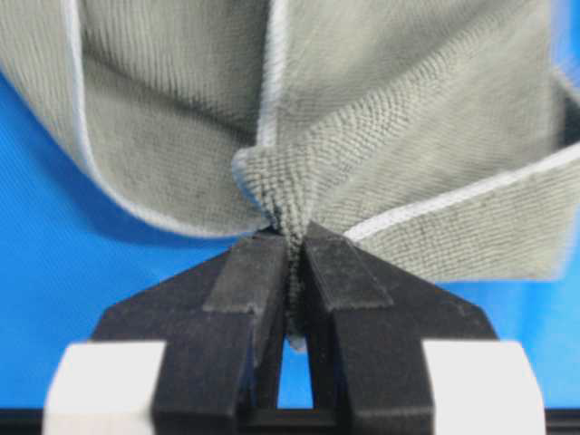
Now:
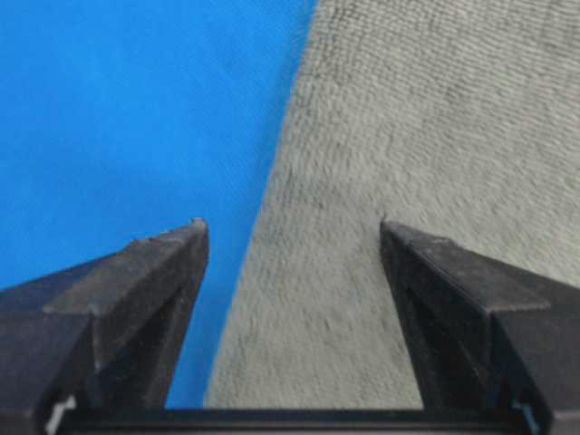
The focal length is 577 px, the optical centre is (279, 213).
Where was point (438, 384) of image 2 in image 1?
on the gripper
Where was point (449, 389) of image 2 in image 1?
on the gripper
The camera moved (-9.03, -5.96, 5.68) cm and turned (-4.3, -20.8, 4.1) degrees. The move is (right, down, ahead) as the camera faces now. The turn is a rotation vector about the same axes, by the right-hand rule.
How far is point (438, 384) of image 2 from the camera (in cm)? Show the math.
Same point in image 1: it moves with the camera, so can't triangulate
Depth ≈ 12.3 cm
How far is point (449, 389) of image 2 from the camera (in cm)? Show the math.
Same point in image 1: it moves with the camera, so can't triangulate
Depth ≈ 11.9 cm
